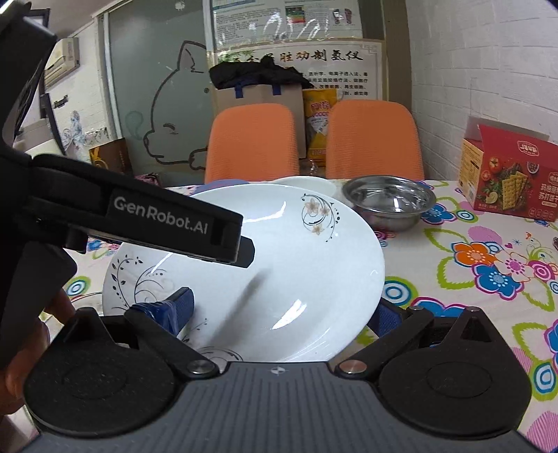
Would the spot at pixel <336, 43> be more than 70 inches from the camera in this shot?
No
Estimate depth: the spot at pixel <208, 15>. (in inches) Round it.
Roughly 42 inches
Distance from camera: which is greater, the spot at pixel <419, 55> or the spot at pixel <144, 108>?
The spot at pixel <144, 108>
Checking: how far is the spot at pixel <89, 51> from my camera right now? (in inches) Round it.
Roughly 47 inches
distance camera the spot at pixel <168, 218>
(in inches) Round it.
Roughly 3 inches
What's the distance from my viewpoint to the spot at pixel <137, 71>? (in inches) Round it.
Roughly 51 inches
